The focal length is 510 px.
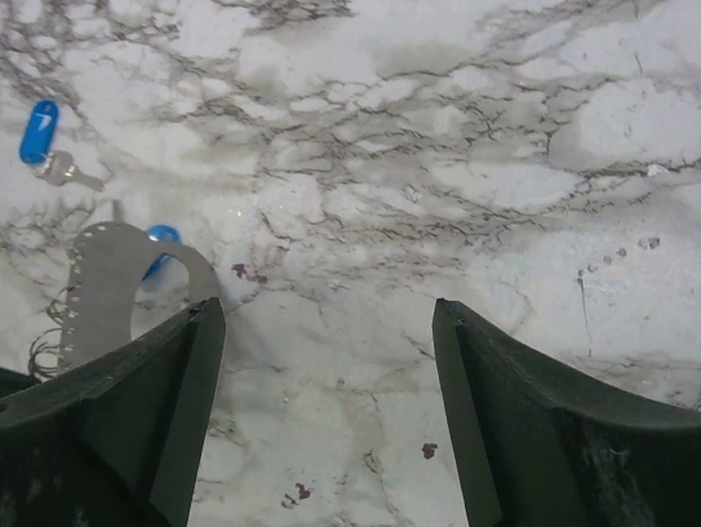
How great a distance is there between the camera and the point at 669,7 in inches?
10.03

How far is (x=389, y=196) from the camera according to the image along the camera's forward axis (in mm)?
290

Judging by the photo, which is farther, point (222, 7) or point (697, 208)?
point (222, 7)

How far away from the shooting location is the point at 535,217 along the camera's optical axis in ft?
0.879

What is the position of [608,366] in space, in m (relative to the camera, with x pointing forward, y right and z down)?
(0.256, 0.130, 0.052)

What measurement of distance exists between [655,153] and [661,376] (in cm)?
11.1

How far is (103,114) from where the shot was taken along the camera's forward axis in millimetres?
346

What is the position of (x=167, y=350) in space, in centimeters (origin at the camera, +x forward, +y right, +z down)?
(10.5, -3.8, 1.8)

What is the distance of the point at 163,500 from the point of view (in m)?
0.103

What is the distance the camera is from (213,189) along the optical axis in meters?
0.320

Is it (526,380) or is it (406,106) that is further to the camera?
(406,106)

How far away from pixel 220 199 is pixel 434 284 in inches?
5.67

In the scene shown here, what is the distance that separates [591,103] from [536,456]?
0.243m

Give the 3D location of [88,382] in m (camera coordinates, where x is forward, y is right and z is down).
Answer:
(0.087, -0.045, 0.021)

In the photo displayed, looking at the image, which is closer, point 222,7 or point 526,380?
point 526,380

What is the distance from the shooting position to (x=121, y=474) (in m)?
0.085

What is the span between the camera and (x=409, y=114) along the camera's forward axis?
0.288 metres

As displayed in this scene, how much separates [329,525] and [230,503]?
0.208 feet

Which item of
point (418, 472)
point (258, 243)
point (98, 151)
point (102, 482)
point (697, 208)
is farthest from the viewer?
point (98, 151)

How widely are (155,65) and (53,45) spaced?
3.68 inches

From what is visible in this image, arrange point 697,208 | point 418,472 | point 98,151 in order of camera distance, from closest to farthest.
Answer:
point 697,208 < point 418,472 < point 98,151

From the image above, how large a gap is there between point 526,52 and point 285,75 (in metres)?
0.141

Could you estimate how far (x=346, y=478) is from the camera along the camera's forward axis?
0.289 meters
